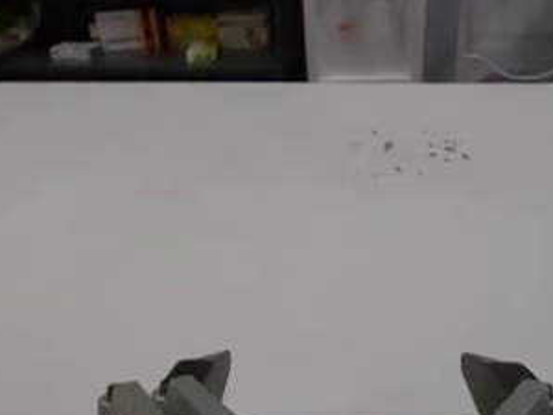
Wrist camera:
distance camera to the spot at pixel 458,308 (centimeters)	37.4
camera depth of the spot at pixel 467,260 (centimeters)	41.1
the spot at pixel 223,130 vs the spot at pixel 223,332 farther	spot at pixel 223,130
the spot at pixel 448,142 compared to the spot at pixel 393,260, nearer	spot at pixel 393,260
